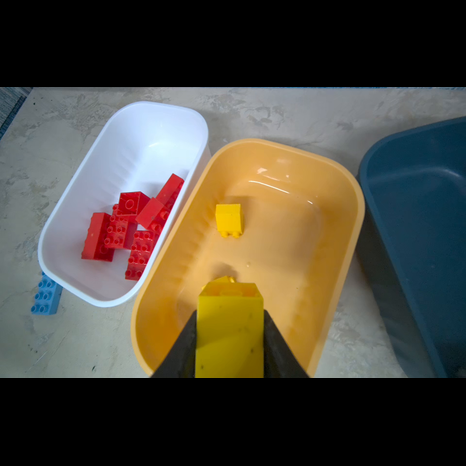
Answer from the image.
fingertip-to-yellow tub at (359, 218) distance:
140 mm
